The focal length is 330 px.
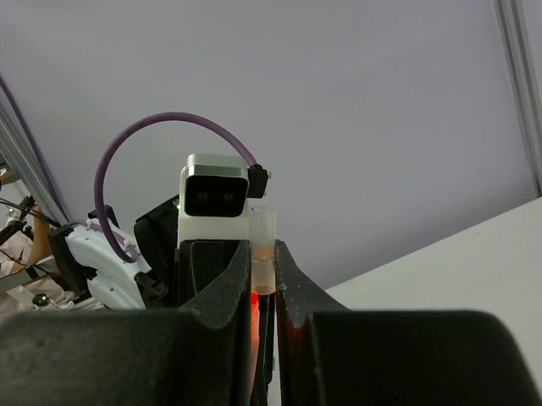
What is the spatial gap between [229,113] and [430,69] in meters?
0.43

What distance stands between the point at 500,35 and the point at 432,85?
166 millimetres

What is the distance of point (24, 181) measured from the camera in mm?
674

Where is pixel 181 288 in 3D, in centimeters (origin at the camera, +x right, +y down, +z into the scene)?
(-5.7, 5.6, 21.6)

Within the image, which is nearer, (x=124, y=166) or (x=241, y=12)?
(x=241, y=12)

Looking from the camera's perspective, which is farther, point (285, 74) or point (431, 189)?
point (431, 189)

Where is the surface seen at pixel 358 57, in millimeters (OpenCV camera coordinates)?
(182, -299, 673)

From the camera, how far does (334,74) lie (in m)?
0.68

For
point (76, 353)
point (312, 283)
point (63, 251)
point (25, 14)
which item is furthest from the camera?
point (25, 14)

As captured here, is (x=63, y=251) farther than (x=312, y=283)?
Yes

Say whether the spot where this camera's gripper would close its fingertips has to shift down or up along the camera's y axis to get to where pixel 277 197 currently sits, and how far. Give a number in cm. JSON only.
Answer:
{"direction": "up", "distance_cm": 3.5}

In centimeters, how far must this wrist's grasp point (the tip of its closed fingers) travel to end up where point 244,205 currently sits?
9.7

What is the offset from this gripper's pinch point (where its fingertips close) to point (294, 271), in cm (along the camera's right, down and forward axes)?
(1.0, 0.1, -4.2)

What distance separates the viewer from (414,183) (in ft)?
2.46

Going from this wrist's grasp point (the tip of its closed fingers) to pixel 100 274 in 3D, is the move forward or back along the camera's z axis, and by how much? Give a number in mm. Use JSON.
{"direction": "forward", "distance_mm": 338}

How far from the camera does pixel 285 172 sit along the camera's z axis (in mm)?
725

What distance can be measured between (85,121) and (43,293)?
0.91 meters

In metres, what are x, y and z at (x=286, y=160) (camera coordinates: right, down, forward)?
(0.037, -0.094, 0.718)

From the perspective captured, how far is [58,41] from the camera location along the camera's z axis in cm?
63.0

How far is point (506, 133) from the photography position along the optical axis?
732 millimetres

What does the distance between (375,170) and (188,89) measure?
435mm

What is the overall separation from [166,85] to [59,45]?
0.693 ft

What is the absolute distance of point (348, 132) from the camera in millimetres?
711

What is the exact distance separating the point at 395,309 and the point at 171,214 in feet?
1.51

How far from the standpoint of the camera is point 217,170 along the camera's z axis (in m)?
0.21

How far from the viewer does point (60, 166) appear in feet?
2.27

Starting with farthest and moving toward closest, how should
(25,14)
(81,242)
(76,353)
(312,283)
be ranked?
(25,14) > (81,242) > (312,283) > (76,353)
